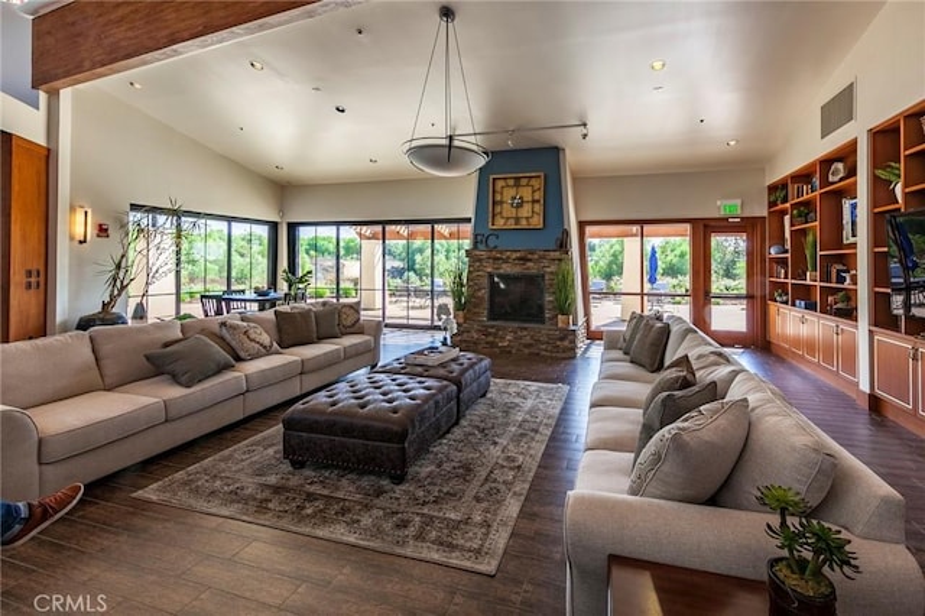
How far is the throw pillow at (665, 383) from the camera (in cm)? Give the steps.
Edge pixels: (644, 403), (695, 373)
Physical span ≈ 29.1 cm
Span in pixels = √((695 − 644)² + (403 − 373)²) = 59 px
Focal length ≈ 490 px
Depth = focal length × physical span / span in pixels = 490 × 29.1 / 59 = 241.7 cm
